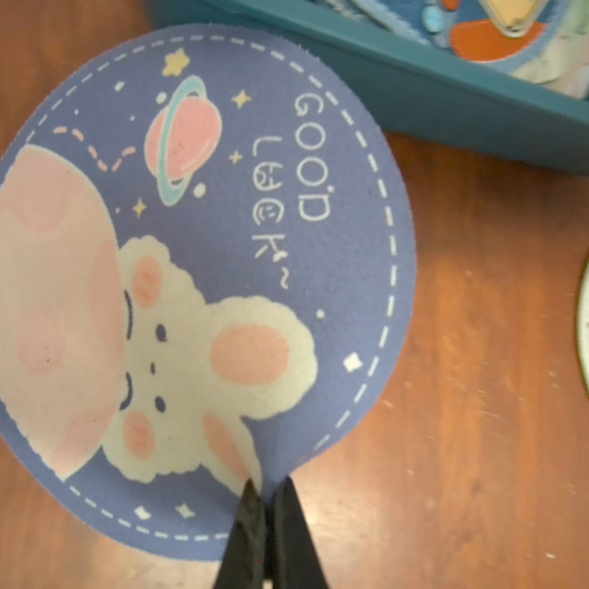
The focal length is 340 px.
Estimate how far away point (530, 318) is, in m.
0.229
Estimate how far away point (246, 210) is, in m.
0.094
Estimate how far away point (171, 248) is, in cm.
10.0
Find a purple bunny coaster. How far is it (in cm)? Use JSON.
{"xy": [185, 270], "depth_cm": 9.8}
